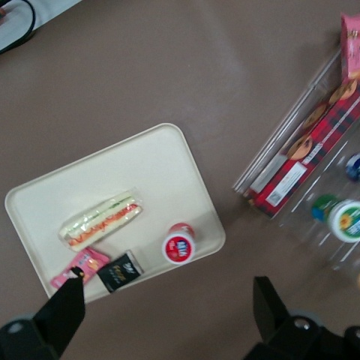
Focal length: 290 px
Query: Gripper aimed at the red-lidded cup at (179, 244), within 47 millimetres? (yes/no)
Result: no
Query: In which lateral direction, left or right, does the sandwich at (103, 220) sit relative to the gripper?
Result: left
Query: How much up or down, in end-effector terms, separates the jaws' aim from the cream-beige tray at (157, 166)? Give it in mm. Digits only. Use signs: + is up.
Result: +29
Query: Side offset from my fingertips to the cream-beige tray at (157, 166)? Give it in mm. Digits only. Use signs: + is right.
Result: -54
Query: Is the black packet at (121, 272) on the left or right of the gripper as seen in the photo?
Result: left
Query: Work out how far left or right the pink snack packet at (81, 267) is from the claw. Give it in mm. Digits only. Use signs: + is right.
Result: -196
